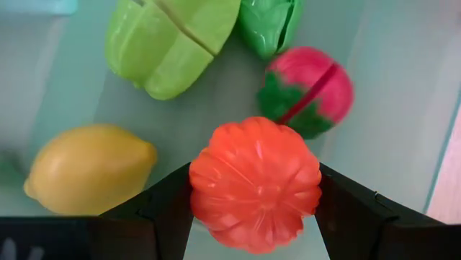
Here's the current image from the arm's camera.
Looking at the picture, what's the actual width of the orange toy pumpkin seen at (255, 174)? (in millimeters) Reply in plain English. Measured across, the orange toy pumpkin seen at (255, 174) comes to 44 millimeters.
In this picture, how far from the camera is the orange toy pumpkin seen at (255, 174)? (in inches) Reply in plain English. The distance from the camera to the orange toy pumpkin seen at (255, 174) is 3.1 inches.
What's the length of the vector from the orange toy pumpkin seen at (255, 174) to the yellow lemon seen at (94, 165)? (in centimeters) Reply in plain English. Between the orange toy pumpkin seen at (255, 174) and the yellow lemon seen at (94, 165), the distance is 6.3 centimeters.
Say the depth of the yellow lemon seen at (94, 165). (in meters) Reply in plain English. The yellow lemon seen at (94, 165) has a depth from the camera of 0.091 meters.
